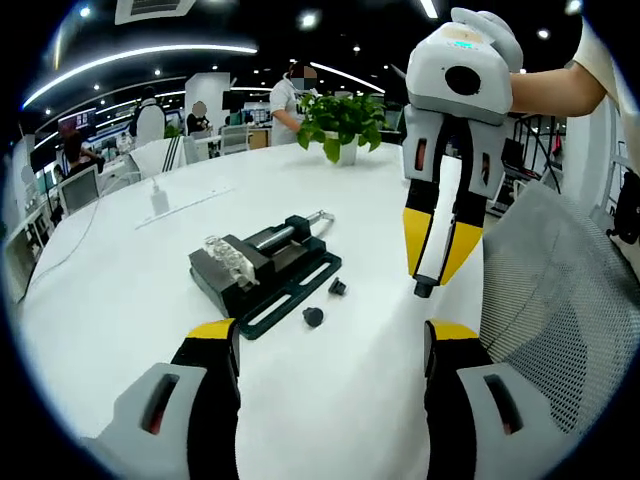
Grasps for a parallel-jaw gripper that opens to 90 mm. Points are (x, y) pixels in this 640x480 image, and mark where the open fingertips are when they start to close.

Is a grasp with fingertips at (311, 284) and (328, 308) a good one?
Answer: No

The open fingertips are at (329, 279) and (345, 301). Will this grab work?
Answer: Yes

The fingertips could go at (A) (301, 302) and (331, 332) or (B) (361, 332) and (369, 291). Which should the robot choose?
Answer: A

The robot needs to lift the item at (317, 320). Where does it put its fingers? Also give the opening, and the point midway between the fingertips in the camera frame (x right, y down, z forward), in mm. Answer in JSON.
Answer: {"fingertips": [[305, 335], [318, 306]], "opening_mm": 37, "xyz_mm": [-14, 81, 185]}

